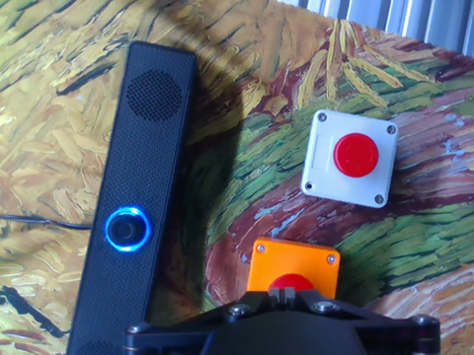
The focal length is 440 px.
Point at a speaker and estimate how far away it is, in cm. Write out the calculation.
Pixel: (143, 163)
Edges: (99, 196), (168, 210)
Size in pixels = √((168 − 99)² + (210 − 196)²) = 70 px
True size ≈ 5.7 cm
Depth = focal length × true size ÷ size in pixels = 440 × 5.7 ÷ 70 = 35.8 cm
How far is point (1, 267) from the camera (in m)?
0.420
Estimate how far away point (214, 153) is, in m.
0.424
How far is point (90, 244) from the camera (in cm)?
37.0
